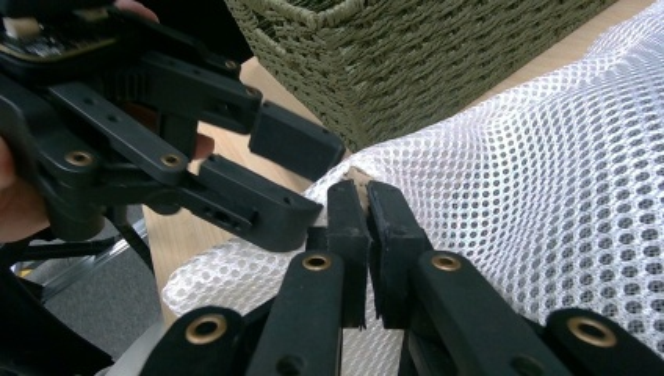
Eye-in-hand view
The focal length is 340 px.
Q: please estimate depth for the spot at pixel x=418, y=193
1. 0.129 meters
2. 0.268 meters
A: 1.
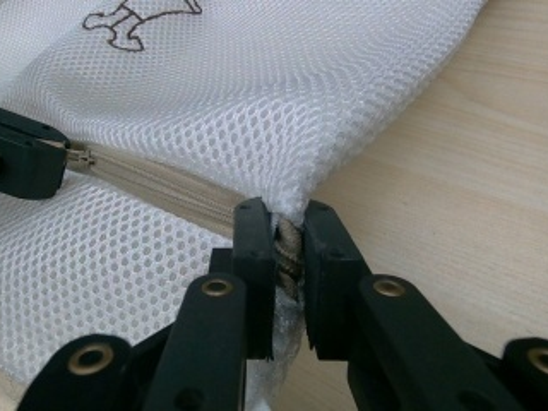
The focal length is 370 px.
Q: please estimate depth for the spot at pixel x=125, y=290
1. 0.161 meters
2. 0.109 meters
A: 2.
